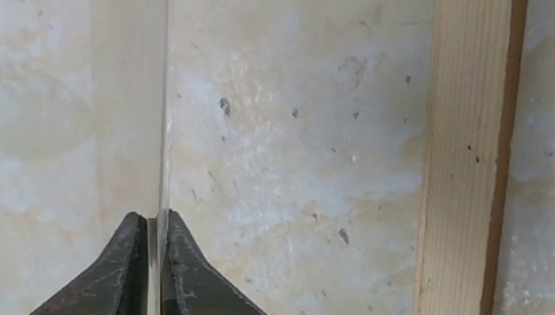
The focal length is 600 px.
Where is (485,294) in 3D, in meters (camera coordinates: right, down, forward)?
(0.056, 0.038, 0.178)

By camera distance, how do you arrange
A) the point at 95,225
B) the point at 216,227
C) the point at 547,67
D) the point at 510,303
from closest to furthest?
the point at 547,67 → the point at 510,303 → the point at 216,227 → the point at 95,225

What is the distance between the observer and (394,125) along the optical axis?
17.6cm

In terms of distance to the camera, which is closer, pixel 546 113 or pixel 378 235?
pixel 546 113

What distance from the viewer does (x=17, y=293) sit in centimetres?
29.2

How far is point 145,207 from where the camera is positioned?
0.756 ft

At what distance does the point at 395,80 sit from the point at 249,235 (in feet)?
0.245

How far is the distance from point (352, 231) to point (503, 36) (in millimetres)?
71

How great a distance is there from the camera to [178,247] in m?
0.113

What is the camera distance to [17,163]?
0.263 metres

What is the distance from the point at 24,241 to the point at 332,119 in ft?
0.575

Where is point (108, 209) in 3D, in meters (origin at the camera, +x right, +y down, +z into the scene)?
(-0.070, 0.022, 0.241)

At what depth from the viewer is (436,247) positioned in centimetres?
17.9

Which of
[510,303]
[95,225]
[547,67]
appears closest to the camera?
[547,67]

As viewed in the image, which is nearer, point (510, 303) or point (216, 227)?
point (510, 303)

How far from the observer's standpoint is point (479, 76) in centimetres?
16.0

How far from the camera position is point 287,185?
0.198 meters

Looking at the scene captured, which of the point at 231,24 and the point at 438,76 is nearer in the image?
the point at 438,76

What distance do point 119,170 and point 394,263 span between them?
109mm

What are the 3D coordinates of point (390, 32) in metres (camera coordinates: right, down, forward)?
(0.030, -0.034, 0.168)

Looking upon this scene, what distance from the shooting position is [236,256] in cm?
21.5

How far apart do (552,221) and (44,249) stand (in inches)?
8.23

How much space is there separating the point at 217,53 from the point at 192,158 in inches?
1.58
